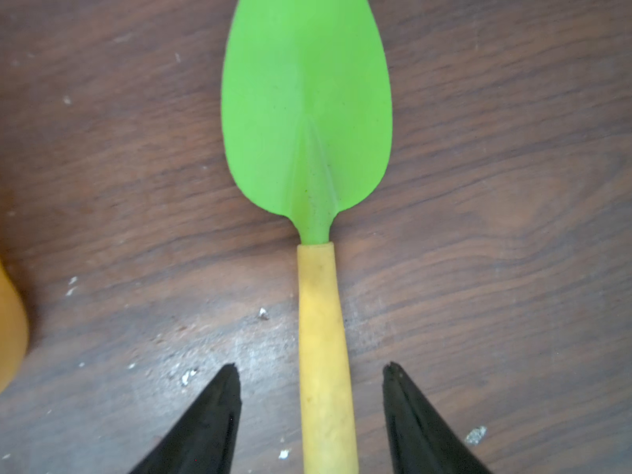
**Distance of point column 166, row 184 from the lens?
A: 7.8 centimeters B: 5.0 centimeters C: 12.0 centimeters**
C

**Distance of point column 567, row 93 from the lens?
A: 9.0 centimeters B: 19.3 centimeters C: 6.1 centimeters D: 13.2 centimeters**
D

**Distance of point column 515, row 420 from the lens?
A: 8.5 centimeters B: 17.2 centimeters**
B

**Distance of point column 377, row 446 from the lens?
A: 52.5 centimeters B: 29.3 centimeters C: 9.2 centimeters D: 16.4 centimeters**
D

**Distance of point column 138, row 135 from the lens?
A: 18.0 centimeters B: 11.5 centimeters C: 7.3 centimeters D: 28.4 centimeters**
B

